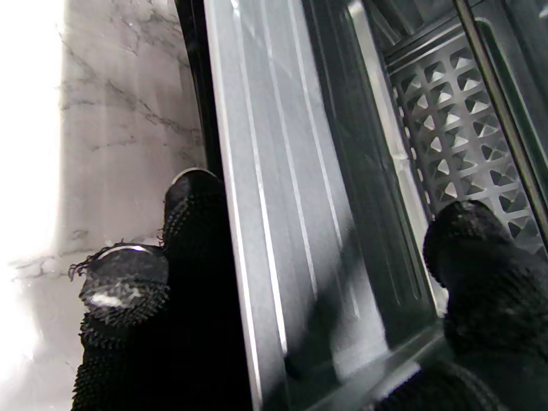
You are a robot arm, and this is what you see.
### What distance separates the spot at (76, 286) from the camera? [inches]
Looks like 5.1 in.

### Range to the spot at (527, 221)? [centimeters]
Somewhere near 22.3 cm.

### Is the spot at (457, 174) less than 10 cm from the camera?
No.

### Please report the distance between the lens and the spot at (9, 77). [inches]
5.2 in from the camera.

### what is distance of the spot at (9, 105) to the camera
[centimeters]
13.0 cm from the camera.

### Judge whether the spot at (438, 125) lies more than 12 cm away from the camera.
Yes.

